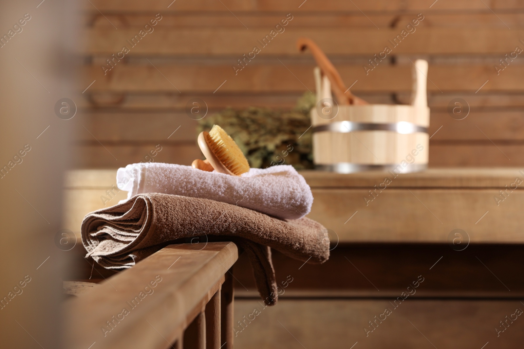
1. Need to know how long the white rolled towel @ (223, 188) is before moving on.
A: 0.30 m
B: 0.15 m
A: 0.30 m
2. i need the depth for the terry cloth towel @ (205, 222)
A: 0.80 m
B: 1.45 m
A: 0.80 m
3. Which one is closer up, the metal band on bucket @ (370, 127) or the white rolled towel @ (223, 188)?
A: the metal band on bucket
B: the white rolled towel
B: the white rolled towel
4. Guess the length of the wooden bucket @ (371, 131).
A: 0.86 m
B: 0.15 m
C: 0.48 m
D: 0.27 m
D: 0.27 m
